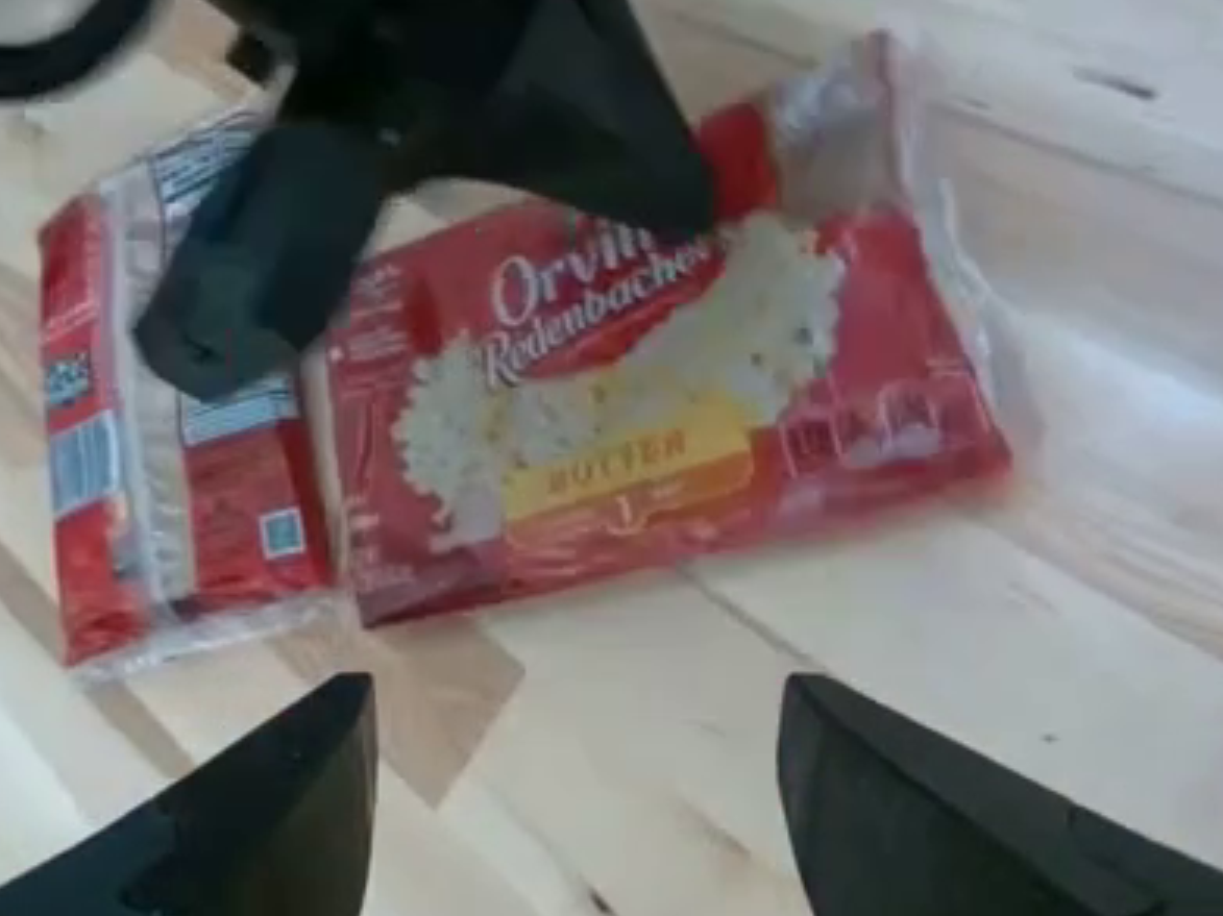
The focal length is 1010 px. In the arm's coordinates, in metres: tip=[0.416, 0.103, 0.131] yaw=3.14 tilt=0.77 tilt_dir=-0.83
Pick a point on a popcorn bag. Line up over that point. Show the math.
Popcorn bag: pixel (695, 389)
Going straight down, the gripper lands at: (865, 721)
Error right in the picture ≈ -0.027 m
Error up in the picture ≈ 0.075 m
Picture right, in the arm's axes = (cos(yaw), sin(yaw)) = (cos(3.14), sin(3.14)) = (-1.000, 0.002)
Picture up, in the arm's axes = (-sin(yaw), cos(yaw)) = (-0.002, -1.000)
Move = error right * picture right + error up * picture up = -0.027 * (-1.000, 0.002) + 0.075 * (-0.002, -1.000) = (0.027, -0.075) m
Target = tip + move = (0.416, 0.103) + (0.027, -0.075) = (0.443, 0.028) m
Length of the move = sqrt(0.027^2 + (-0.075)^2) = 0.080 m
Lined up before the move (within 0.02 m)? 0.080 >= 0.02, so no
